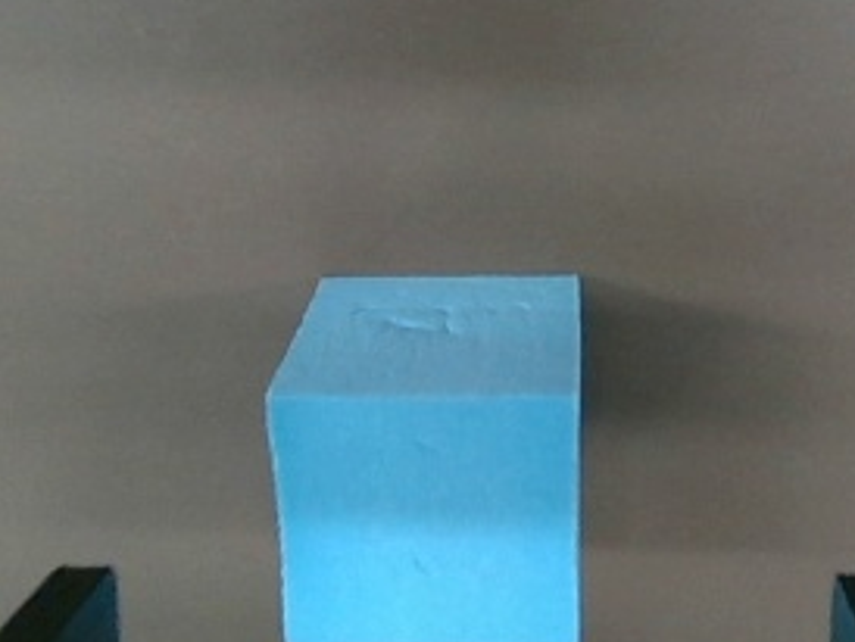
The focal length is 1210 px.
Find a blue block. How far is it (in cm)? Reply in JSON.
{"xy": [425, 394], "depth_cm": 20.8}
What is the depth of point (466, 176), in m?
0.28
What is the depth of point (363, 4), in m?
0.26
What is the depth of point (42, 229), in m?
0.28
